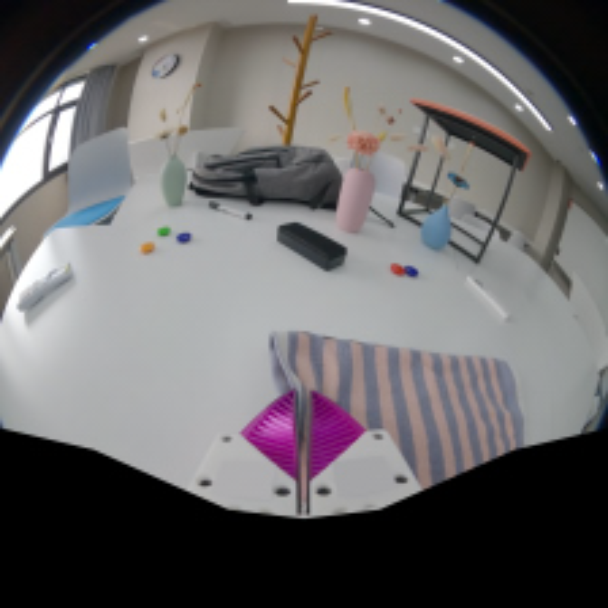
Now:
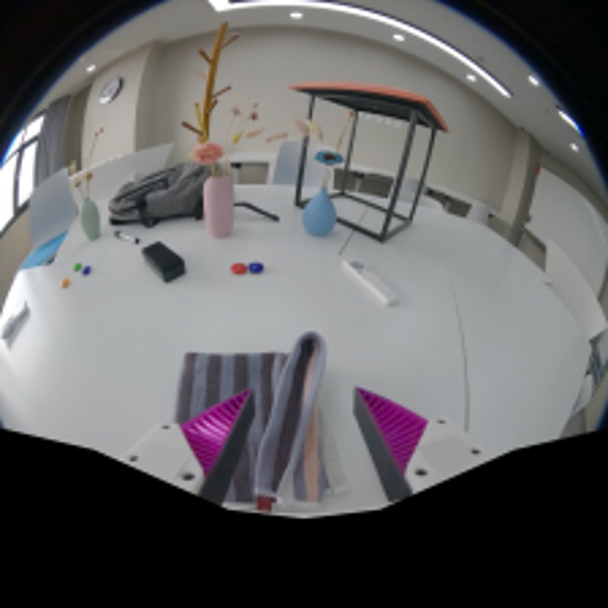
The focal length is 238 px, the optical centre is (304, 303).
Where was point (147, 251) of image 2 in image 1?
[289, 229]
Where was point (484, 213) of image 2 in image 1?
[521, 242]
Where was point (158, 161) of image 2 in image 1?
[228, 143]
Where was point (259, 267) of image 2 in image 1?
[413, 271]
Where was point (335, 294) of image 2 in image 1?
[474, 306]
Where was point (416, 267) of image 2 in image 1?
[505, 290]
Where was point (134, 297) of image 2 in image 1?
[289, 279]
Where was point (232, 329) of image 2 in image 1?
[424, 329]
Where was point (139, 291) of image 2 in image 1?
[293, 274]
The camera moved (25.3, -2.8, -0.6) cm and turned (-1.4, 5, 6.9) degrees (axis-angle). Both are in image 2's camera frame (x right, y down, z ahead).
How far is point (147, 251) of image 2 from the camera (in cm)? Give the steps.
In image 1: (289, 229)
Lens distortion: too large to triangulate
Depth ≈ 41.5 cm
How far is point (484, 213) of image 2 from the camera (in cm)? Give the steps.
In image 1: (521, 242)
Lens distortion: too large to triangulate
Depth ≈ 223.3 cm
